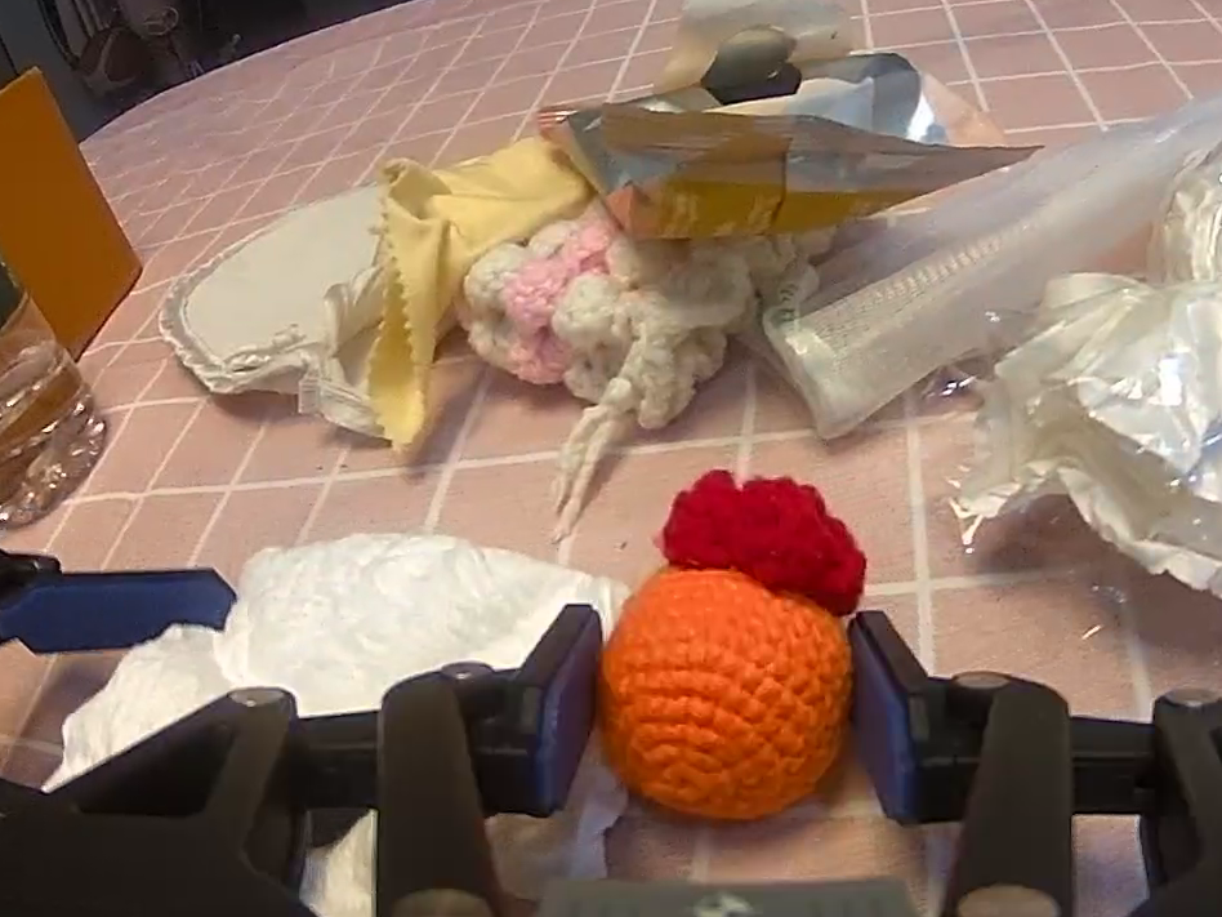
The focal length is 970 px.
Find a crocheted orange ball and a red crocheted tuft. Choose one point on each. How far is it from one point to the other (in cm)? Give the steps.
Crocheted orange ball: pixel (725, 668), depth ≈ 12.5 cm
Red crocheted tuft: pixel (767, 529), depth ≈ 13.5 cm
Gap across the image ≈ 1.8 cm
Depth gap = 13.5 − 12.5 = 1.0 cm
Total distance = √(gap across the image² + depth gap²) = √(1.8² + 1.0²) = 2.1 cm
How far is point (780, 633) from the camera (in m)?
0.129
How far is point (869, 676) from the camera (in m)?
0.126
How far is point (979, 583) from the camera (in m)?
0.177
